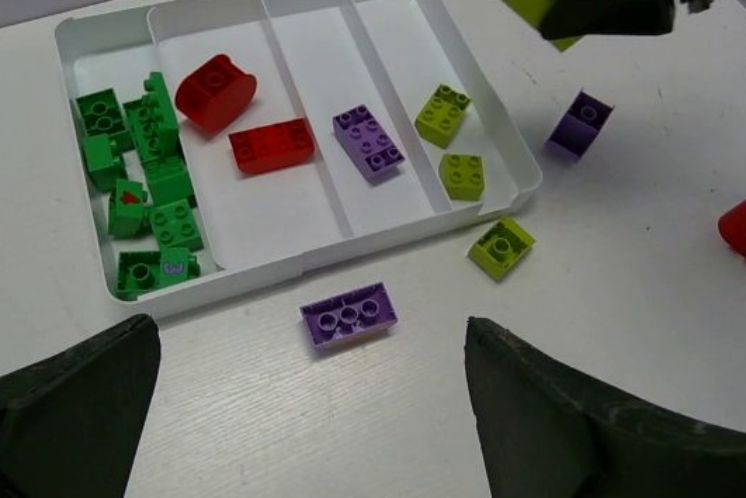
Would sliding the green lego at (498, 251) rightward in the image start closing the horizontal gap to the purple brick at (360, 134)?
No
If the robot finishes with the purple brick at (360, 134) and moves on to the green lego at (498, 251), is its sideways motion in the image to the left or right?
Right
